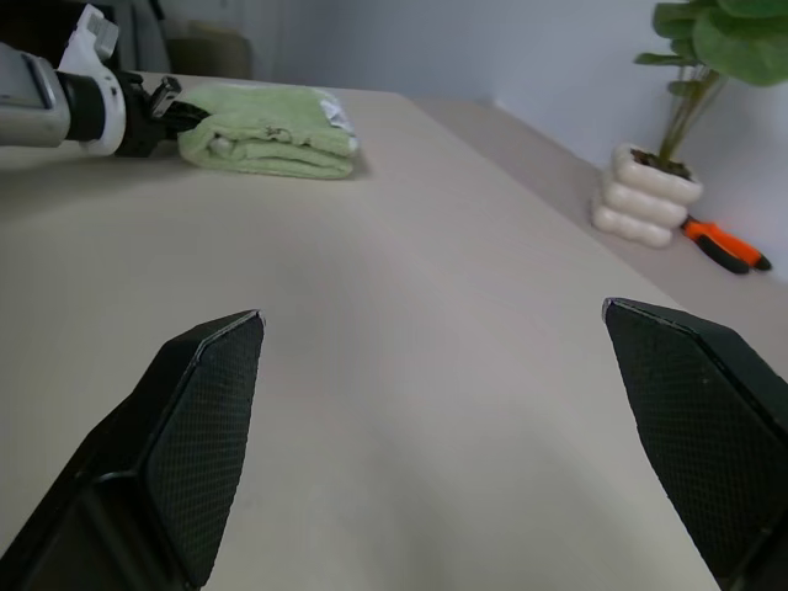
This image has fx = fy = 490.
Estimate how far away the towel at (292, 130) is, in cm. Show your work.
Real size: about 14.1 cm
Endpoints: (198, 123), (354, 136)
Size in pixels = sqrt((354 - 198)^2 + (136 - 123)^2) = 157 px
Distance from the camera = focal length * real size / size in pixels = 490 * 14.1 / 157 = 44.0 cm
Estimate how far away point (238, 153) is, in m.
0.439
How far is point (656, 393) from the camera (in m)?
0.082
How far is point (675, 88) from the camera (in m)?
0.525
